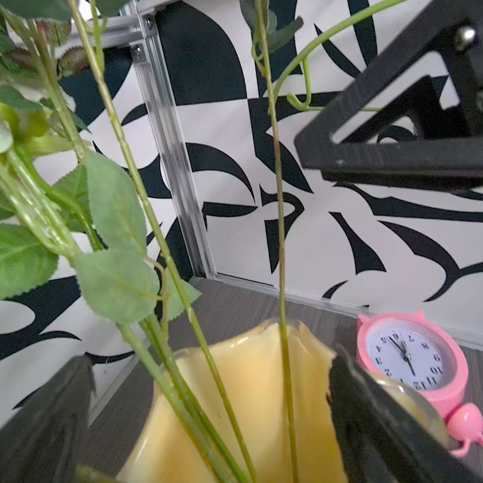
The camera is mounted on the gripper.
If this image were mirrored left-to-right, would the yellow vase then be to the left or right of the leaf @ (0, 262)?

Left.

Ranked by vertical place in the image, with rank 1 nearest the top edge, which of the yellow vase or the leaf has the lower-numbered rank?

The leaf.

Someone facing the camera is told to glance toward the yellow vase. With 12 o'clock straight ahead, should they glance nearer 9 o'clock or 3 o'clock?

3 o'clock.

